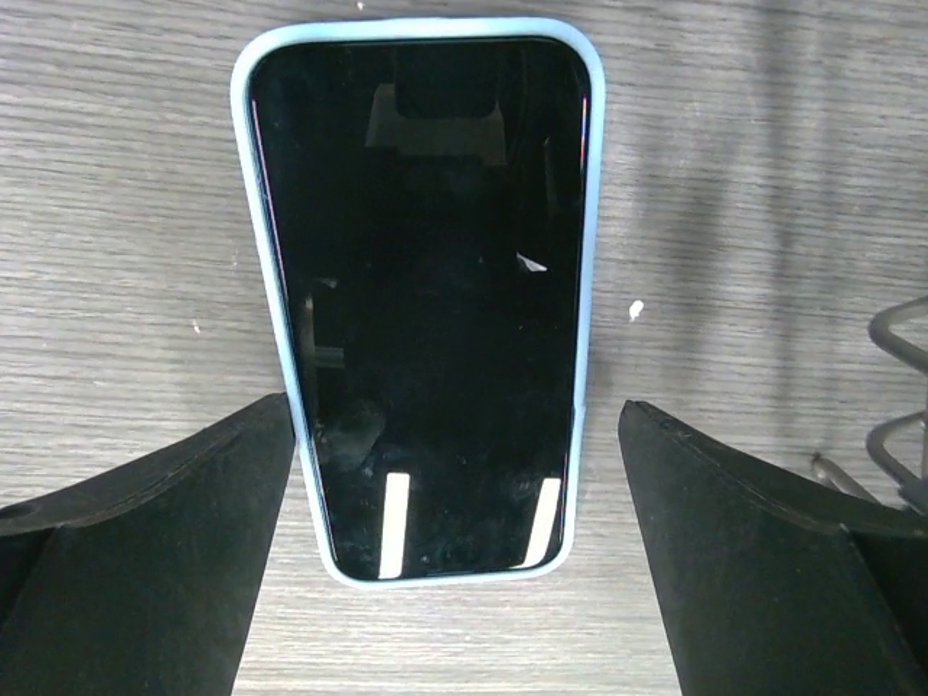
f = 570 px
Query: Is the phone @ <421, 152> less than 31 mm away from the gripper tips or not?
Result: No
